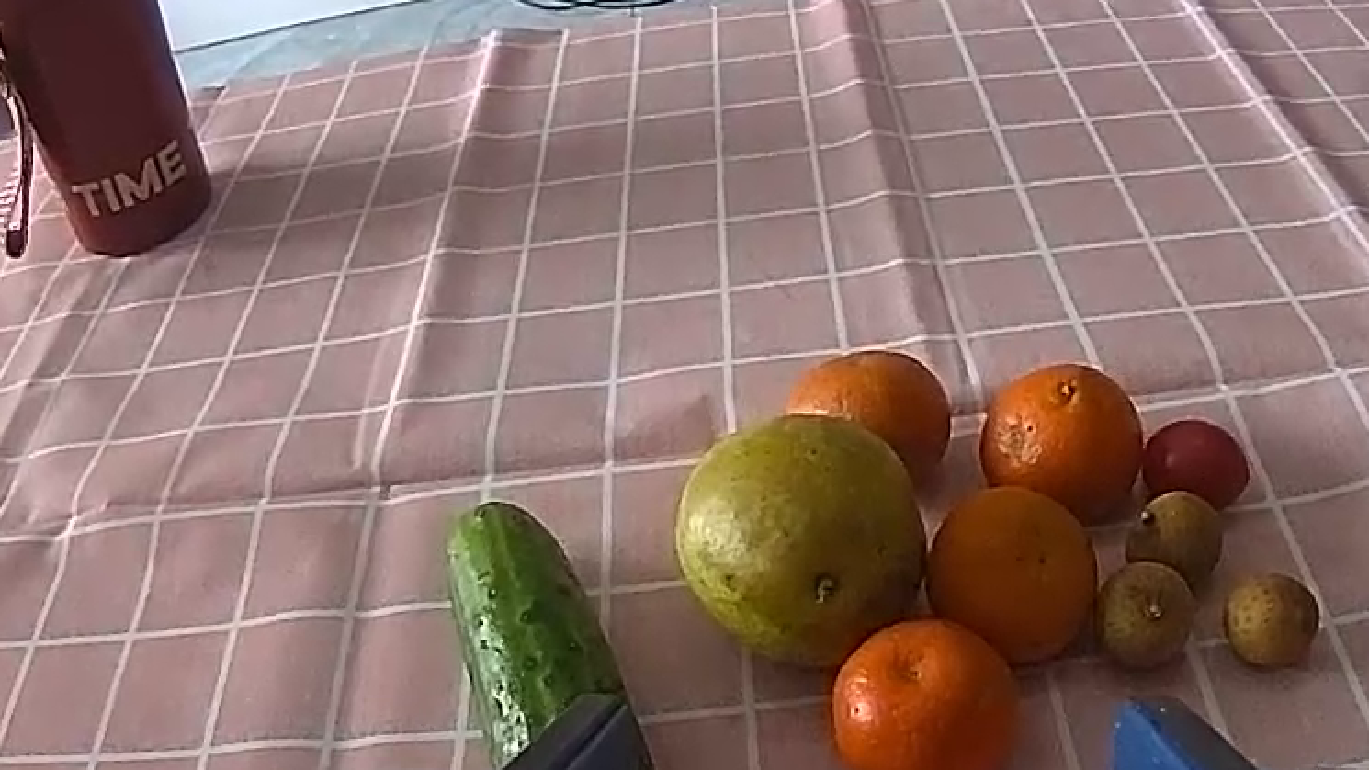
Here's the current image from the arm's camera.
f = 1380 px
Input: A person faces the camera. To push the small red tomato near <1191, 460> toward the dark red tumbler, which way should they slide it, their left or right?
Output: right
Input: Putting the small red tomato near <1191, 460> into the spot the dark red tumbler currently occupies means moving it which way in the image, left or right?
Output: left
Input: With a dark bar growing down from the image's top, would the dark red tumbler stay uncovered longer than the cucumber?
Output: no
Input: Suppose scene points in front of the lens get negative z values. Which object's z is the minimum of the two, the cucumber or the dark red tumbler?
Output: the dark red tumbler
